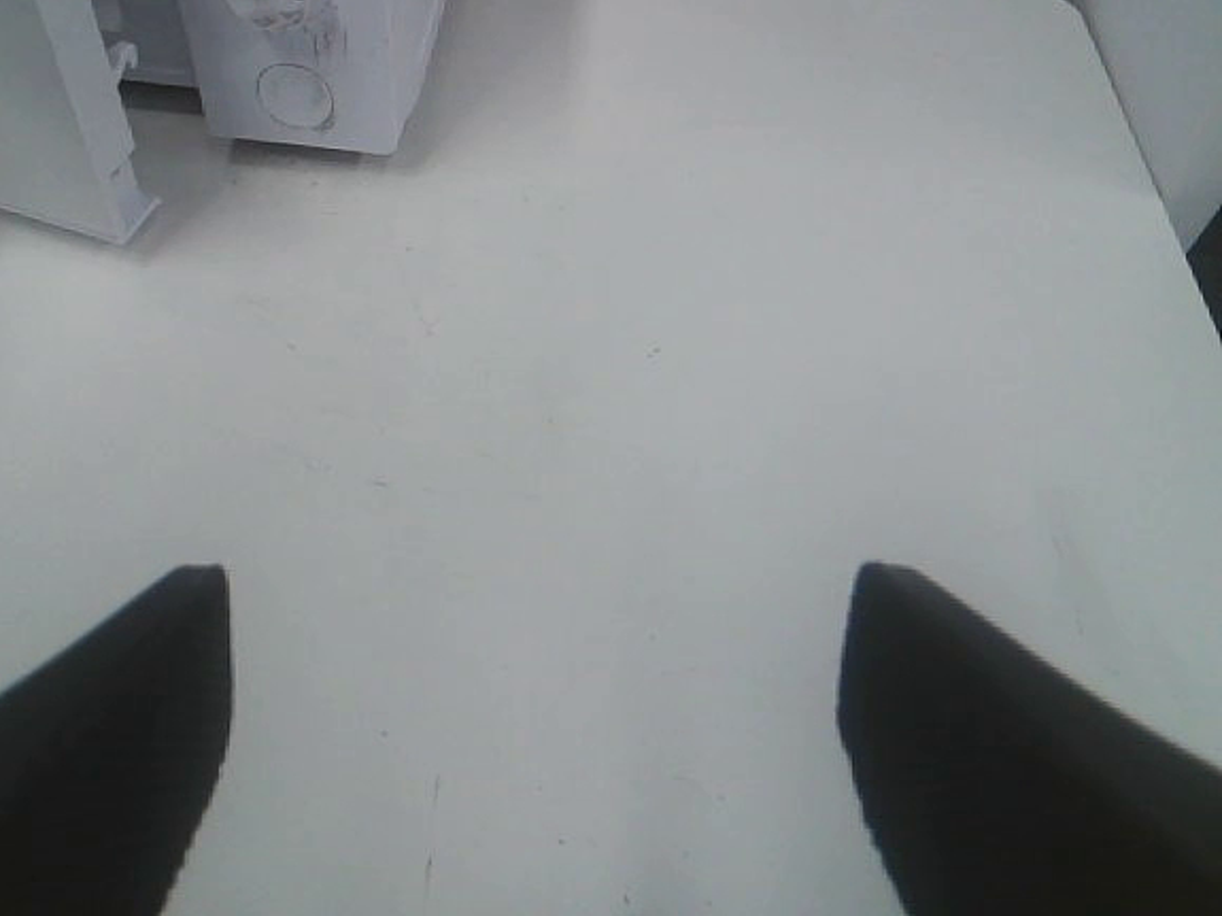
- How far is the white microwave at 294,7 from where the picture was taken, in meters? Just the number.
= 0.440
- Looking at the picture, what's the actual width of the round button at 294,92, in meters? Just the number.
= 0.034
- What distance is the round button at 294,92 from the camera at, in meters? Just the number.
= 0.493
